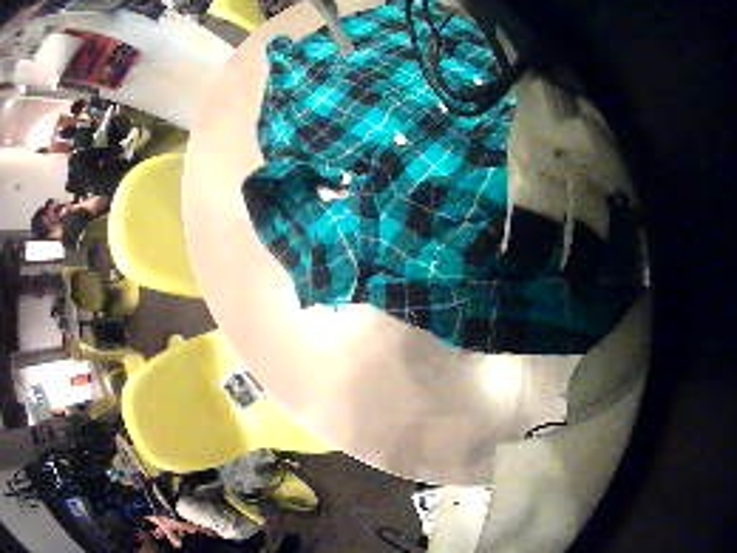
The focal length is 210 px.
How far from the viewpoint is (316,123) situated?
8.12 inches

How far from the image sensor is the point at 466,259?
0.596 ft

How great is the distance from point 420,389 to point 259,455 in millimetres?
1173

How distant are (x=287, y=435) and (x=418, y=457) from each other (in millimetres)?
555

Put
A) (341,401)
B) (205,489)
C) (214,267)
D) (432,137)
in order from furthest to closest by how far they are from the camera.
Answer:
(205,489) > (214,267) > (341,401) > (432,137)

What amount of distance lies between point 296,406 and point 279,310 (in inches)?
4.95

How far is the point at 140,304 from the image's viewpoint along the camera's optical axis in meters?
1.387

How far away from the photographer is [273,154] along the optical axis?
0.220 metres

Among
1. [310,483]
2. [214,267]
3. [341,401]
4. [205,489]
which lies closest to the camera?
[341,401]

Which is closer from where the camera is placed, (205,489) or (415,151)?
(415,151)

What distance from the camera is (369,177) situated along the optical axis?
0.662ft

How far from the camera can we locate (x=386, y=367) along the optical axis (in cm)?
21.1

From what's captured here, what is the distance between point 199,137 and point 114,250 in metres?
0.325

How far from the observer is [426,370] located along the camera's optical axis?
20.5 cm

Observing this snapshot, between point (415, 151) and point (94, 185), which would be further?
point (94, 185)

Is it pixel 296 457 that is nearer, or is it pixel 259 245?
pixel 259 245

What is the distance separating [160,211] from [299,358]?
501 millimetres

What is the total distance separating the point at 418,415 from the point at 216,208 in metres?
0.380

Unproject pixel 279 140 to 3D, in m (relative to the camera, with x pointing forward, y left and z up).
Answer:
(0.221, 0.091, 0.169)

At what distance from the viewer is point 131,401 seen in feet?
0.895

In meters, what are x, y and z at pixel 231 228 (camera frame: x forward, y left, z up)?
(0.253, 0.185, 0.075)

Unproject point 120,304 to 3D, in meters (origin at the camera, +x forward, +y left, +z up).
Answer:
(1.189, 2.568, -0.229)

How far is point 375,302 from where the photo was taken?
0.203 meters
